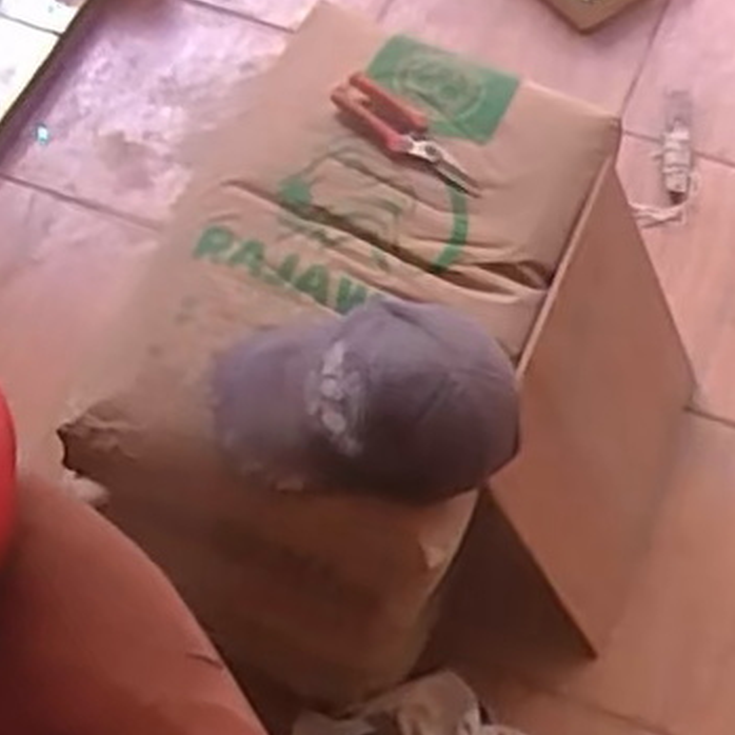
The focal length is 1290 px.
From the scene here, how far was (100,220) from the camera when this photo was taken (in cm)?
165.1

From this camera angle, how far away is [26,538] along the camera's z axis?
1.475 feet

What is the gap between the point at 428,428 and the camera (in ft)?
3.365

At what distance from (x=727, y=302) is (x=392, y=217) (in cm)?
53.1

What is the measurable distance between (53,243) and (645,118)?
31.25 inches

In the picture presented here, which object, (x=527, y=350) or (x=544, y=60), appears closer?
(x=527, y=350)

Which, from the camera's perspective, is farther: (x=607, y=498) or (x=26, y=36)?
(x=26, y=36)

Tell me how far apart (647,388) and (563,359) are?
0.584 ft

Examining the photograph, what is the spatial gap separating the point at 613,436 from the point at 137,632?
0.993 meters

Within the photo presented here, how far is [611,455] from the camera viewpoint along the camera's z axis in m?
1.377

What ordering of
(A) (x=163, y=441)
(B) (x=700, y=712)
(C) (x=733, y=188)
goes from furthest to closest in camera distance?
(C) (x=733, y=188), (B) (x=700, y=712), (A) (x=163, y=441)

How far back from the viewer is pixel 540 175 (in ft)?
4.044

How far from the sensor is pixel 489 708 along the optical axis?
135.9 cm

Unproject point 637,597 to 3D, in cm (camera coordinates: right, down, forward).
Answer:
(29.0, 24.6, 137.8)

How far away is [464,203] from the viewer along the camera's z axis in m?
1.212

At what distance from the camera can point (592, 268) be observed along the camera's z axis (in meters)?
1.327

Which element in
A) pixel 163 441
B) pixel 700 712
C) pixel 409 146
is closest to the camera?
pixel 163 441

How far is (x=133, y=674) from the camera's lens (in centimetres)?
43.7

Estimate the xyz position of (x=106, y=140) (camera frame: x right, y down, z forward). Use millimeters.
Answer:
(-339, -297, 1685)

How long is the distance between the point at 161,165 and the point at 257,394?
0.688m

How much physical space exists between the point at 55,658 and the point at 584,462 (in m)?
0.961

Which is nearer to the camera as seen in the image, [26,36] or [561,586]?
[561,586]

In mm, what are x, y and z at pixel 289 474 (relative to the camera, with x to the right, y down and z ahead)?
(-64, 89, 1080)
